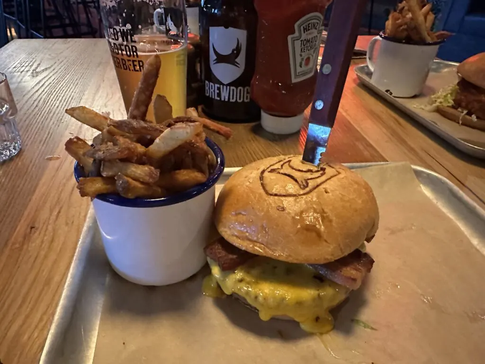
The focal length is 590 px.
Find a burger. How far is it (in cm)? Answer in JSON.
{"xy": [291, 240], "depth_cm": 39.4}
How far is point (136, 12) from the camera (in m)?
0.533
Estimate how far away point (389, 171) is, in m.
0.549
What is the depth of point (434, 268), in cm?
44.8
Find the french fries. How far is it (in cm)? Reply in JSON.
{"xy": [143, 147], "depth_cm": 36.7}
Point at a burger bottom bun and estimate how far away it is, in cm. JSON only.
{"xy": [255, 309], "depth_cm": 41.0}
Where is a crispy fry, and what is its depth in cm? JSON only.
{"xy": [145, 88], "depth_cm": 39.4}
